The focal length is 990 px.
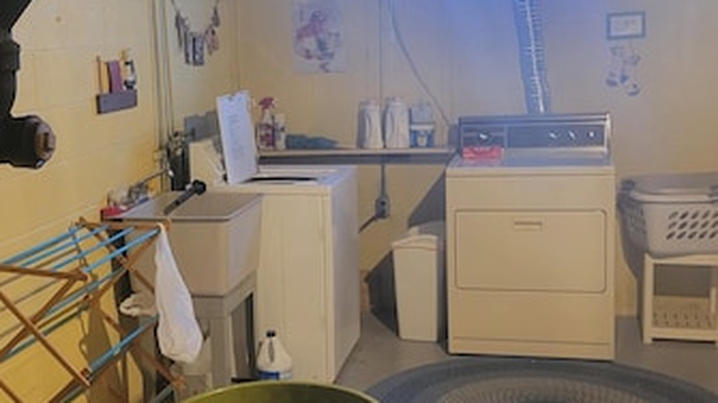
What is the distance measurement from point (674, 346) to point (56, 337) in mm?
2798

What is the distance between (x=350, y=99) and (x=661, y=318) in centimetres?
185

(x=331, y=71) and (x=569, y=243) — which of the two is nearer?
(x=569, y=243)

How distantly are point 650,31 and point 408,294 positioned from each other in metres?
1.71

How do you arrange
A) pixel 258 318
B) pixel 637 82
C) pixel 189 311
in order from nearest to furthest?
pixel 189 311
pixel 258 318
pixel 637 82

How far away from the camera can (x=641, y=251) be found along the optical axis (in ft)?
16.1

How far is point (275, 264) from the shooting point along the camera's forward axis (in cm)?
404

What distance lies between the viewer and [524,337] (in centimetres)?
444

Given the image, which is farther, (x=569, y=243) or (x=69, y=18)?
(x=569, y=243)

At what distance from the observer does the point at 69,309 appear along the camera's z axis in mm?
3185

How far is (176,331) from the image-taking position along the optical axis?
3.09m

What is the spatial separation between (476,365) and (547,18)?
1.78m

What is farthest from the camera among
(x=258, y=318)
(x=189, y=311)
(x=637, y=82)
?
(x=637, y=82)

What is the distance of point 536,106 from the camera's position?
487 cm

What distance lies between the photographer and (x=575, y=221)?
4.29m

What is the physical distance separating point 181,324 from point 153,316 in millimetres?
349

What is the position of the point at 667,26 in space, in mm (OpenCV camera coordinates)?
(1448, -828, 4888)

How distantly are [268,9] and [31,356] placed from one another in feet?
8.84

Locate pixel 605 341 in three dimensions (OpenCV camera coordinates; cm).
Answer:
(105, 60, 438)

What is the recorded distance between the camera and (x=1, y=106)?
2256 millimetres

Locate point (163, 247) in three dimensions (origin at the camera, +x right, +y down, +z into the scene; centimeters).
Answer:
(-62, 15, 310)

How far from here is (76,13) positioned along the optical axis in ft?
10.7

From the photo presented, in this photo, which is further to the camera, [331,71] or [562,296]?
[331,71]
